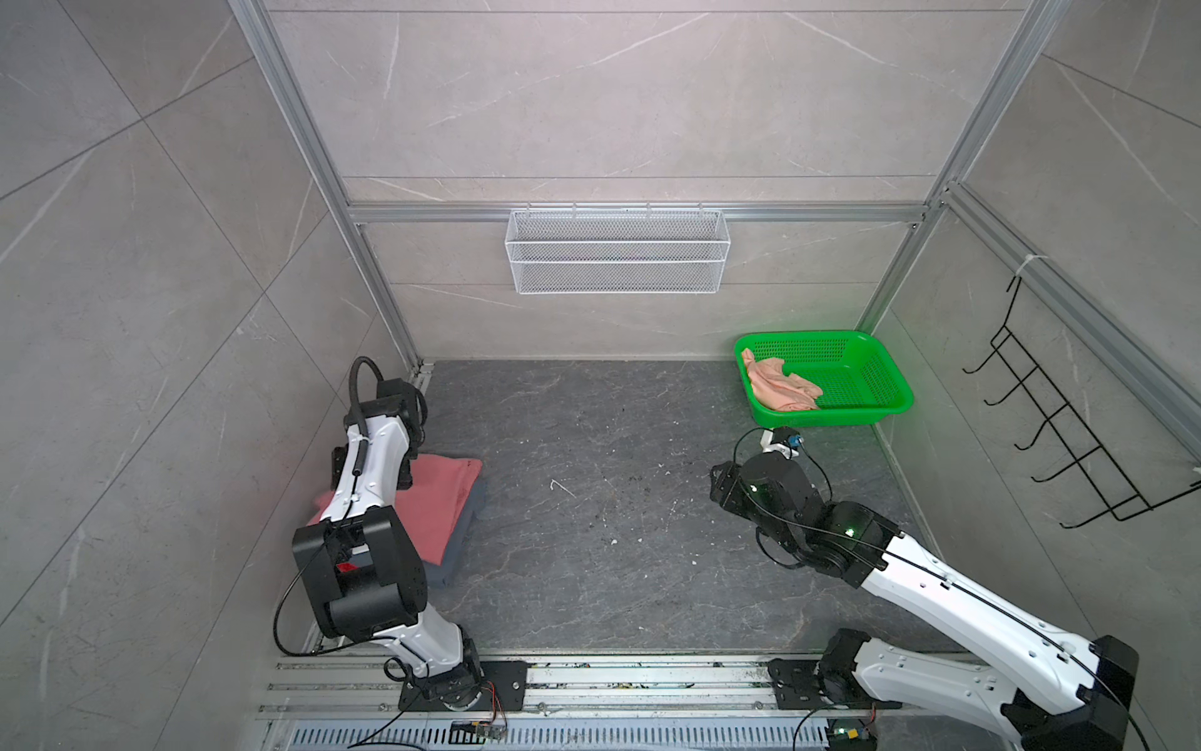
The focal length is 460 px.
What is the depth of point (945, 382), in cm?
94.0
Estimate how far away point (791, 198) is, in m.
0.935
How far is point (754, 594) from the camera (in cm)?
85.1
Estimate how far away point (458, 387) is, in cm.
117.2
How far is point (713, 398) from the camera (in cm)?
115.1
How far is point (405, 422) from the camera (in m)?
0.622
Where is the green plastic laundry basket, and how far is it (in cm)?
(795, 379), 115.4 cm
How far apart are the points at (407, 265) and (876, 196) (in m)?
1.025
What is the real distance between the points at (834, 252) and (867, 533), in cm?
73.4
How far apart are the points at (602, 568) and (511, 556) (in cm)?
17.9
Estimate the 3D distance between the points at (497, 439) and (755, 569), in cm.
62.3
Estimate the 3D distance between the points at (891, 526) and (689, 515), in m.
0.477
